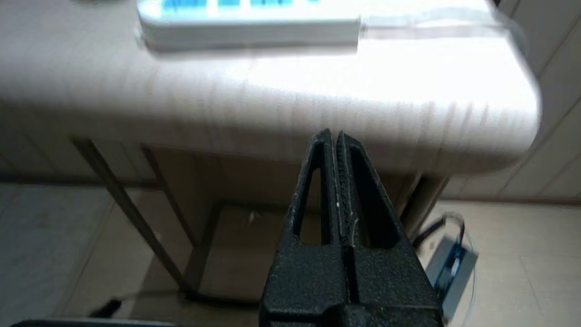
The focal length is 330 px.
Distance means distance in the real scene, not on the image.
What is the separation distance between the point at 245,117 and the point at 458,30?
217mm

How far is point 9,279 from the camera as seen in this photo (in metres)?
0.855

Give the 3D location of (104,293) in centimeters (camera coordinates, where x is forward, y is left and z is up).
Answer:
(85.3, 45.9, -32.0)

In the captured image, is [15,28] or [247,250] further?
[247,250]

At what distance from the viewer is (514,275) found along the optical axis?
3.156 ft

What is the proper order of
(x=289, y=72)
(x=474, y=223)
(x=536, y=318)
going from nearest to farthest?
1. (x=289, y=72)
2. (x=536, y=318)
3. (x=474, y=223)

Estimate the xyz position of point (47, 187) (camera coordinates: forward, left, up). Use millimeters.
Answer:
(1020, 718, -70)

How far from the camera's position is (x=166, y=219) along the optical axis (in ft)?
3.190

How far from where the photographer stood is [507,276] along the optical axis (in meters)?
0.961

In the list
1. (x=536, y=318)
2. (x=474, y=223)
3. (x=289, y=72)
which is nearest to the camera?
(x=289, y=72)

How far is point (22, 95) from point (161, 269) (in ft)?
2.317

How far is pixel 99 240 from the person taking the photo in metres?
0.930

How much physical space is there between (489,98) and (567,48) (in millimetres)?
572

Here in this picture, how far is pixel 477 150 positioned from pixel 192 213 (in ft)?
2.479

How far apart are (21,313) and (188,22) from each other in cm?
91.7

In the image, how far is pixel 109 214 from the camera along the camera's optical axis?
3.195 ft

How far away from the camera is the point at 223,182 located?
0.908 m

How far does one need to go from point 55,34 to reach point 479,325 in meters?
1.075

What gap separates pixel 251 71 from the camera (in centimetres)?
25.2

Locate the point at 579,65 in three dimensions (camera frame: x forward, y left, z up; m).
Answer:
(0.644, -0.591, 0.200)

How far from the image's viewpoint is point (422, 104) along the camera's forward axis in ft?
0.797

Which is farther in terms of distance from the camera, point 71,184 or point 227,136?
point 71,184

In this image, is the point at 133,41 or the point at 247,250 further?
the point at 247,250
